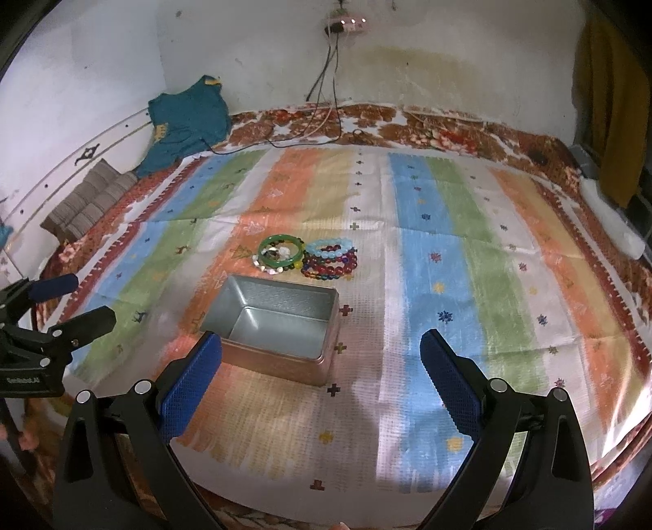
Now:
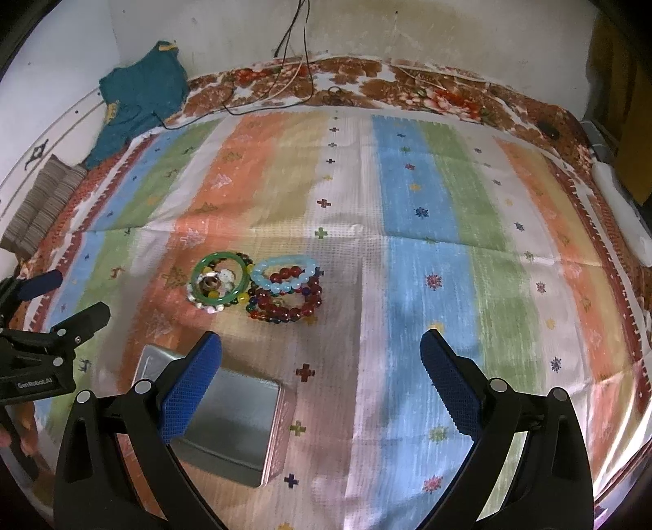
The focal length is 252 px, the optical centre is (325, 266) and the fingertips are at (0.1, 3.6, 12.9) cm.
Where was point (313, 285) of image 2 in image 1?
[350, 256]
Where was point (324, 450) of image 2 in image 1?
[361, 360]
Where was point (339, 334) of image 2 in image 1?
[369, 287]
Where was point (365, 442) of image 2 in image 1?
[392, 354]
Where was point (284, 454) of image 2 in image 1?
[329, 364]
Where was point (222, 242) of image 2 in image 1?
[279, 231]
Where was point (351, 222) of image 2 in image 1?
[375, 220]
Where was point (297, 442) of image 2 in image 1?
[339, 357]
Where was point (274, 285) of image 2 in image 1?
[324, 252]
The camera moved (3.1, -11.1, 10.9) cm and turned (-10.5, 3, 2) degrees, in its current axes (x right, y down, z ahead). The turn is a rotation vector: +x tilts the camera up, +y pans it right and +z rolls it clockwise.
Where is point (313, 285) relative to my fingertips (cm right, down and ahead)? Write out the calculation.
Match in image 1: (350, 256)
Lens distortion: small
Corrected for the turn = (350, 256) rotated by (10.5, -3, -2) degrees = (336, 208)
Disparity in y = 208 − 285 = -77 px
Pixels from centre = 208 − 266 = -58 px
Depth = (focal length × move down − pixels from centre × move ahead) ÷ disparity = (252 × (-11.1) − (-58) × 10.9) ÷ (-77) = (-2797.2 − (-632.2)) ÷ (-77) = -2165 ÷ (-77) = 28.1 cm
Right of the camera = (x − centre x) × depth ÷ focal length = (313 − 325) × 28.1 ÷ 252 = -1.3 cm
Down from the camera = (y − centre y) × depth ÷ focal length = (285 − 266) × 28.1 ÷ 252 = 2.1 cm
From the fingertips = (right, down, depth) − fingertips = (-1.3, 2.1, 28.1) − (0.1, 3.6, 12.9) = (-1.4, -1.5, 15.2) cm
Between the fingers? no
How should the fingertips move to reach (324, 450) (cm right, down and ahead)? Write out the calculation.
Match in image 1: (361, 360)
Lens distortion: too large to triangulate
Depth by eye ≈ 18.6 cm
Right of the camera ≈ -0.1 cm
Down from the camera ≈ 16.9 cm
From the fingertips = (right, down, depth) − fingertips = (-0.1, 16.9, 18.6) − (0.1, 3.6, 12.9) = (-0.2, 13.3, 5.7) cm
Between the fingers? no
